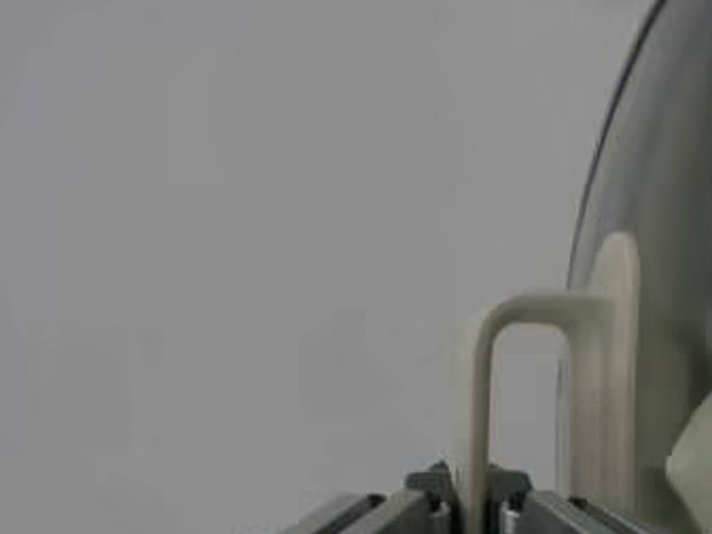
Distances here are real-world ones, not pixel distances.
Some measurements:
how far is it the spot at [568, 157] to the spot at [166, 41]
29.8 centimetres.
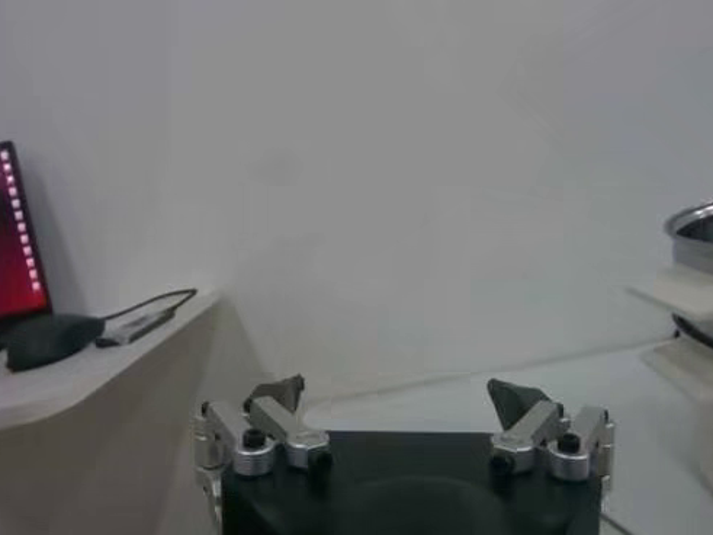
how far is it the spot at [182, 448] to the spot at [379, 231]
45.4 centimetres.
